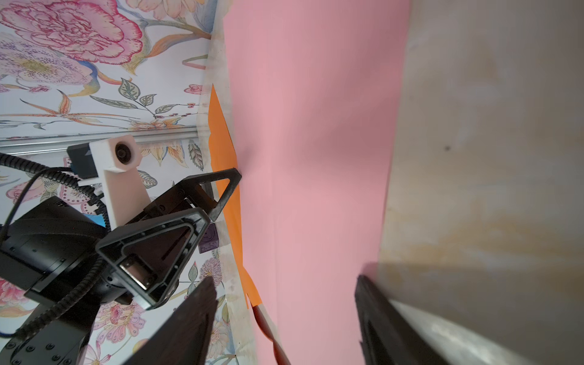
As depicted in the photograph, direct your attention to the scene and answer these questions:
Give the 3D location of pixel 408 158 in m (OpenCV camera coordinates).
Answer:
(0.040, -0.005, 0.066)

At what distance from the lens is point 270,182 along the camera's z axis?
0.547ft

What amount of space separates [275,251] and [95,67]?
377 mm

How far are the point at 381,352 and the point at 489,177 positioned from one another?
0.229 feet

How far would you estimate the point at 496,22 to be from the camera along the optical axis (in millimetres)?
45

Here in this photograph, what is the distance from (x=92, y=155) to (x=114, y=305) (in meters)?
0.628

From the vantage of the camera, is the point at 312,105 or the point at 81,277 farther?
the point at 81,277

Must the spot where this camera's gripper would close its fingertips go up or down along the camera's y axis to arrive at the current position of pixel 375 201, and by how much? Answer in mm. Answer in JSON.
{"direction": "up", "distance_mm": 41}

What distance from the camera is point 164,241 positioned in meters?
0.175

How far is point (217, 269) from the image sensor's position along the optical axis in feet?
2.325

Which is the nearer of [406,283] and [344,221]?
[406,283]

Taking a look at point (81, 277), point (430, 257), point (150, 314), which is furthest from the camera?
point (150, 314)

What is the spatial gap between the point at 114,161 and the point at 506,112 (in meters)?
0.249

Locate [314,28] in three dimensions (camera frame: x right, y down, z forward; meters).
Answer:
(0.013, -0.063, 0.093)

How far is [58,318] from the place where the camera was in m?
0.191

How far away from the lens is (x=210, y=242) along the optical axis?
1.920 feet

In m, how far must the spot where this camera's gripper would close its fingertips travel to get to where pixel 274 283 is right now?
0.108

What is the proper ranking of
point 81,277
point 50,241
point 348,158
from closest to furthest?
point 348,158 → point 50,241 → point 81,277

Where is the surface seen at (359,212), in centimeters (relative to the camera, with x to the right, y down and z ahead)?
(3.2, 1.5, 8.8)

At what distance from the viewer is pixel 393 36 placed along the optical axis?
0.210ft

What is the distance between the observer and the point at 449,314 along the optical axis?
0.204 ft

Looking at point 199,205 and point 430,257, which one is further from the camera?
point 199,205

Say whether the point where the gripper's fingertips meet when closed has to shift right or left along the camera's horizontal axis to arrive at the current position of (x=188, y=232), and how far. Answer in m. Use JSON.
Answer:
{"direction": "left", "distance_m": 0.081}

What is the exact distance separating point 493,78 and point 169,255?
0.206 meters

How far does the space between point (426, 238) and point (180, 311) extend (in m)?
0.087

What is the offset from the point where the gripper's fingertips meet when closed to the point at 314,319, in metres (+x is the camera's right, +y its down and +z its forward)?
(0.018, 0.039, 0.040)

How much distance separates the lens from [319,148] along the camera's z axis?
0.342ft
